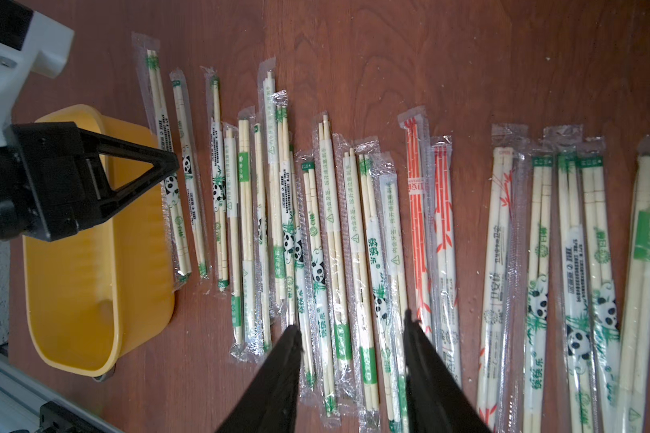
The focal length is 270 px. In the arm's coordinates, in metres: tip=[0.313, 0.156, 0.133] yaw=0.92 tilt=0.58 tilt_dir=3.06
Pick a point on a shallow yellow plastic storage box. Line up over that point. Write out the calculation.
Shallow yellow plastic storage box: at (99, 292)
Where the gripper would land: (412, 263)
Error right in the picture ≈ -0.393 m
Error up in the picture ≈ -0.069 m
Picture right, in the arm's axes = (cos(yaw), sin(yaw)) = (cos(0.92), sin(0.92)) = (0.606, 0.796)
Picture up, in the arm's axes = (-sin(yaw), cos(yaw)) = (-0.796, 0.606)
Move = error right × picture right + error up × picture up = -0.393 × (0.606, 0.796) + (-0.069) × (-0.796, 0.606) = (-0.183, -0.355) m
Goal = tip + move = (0.313, 0.156) + (-0.183, -0.355) = (0.130, -0.199) m
Length of the move = √((-0.183)² + (-0.355)²) = 0.399 m
Lined up before the move (within 0.02 m)? 0.399 ≥ 0.02, so no
